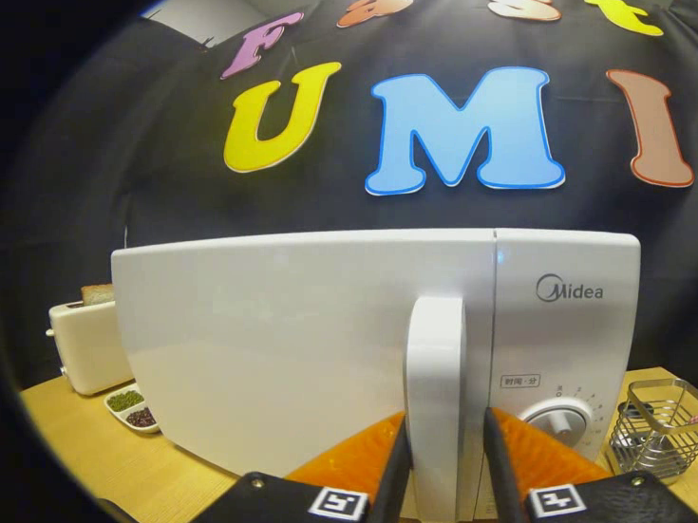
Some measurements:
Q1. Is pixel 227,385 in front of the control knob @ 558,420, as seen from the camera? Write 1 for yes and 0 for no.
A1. 0

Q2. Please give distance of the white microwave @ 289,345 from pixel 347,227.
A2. Around 415 mm

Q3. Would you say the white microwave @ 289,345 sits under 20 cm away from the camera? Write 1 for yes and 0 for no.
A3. 1

